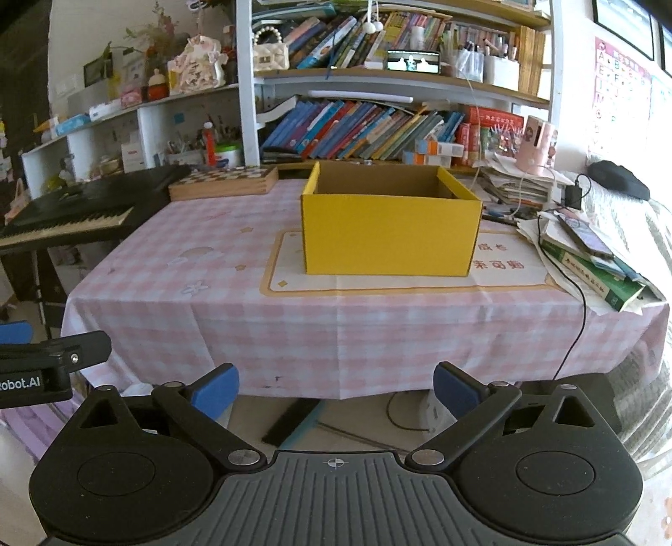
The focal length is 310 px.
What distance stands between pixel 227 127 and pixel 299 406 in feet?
3.492

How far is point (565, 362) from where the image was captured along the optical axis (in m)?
0.442

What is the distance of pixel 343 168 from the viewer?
55.0 cm

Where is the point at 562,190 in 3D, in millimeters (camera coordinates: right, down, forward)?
(598, -267, 651)

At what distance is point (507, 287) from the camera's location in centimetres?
41.8

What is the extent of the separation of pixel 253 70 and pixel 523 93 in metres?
0.803

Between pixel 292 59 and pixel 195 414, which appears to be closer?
pixel 195 414

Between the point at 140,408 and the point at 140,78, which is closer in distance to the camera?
the point at 140,408

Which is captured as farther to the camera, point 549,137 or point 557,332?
point 549,137

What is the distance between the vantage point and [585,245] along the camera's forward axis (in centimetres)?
42.9

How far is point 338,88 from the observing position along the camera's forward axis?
86.8 centimetres

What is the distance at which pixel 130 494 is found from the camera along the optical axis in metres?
0.037

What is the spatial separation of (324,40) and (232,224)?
23.92 inches

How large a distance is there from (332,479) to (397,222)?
373 millimetres

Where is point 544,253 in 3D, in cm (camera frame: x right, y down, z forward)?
(38.0, -6.8, 48.4)

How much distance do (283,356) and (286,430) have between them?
2.270ft

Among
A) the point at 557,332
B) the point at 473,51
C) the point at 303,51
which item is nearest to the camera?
the point at 557,332

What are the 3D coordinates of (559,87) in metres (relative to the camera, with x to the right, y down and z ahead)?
(0.693, -0.638, 0.640)

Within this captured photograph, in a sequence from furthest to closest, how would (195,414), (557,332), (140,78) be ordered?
(140,78), (557,332), (195,414)

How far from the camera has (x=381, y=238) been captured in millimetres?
406

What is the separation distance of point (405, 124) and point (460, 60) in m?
0.275

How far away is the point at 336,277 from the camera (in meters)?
0.436

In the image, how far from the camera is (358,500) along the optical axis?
0.043m
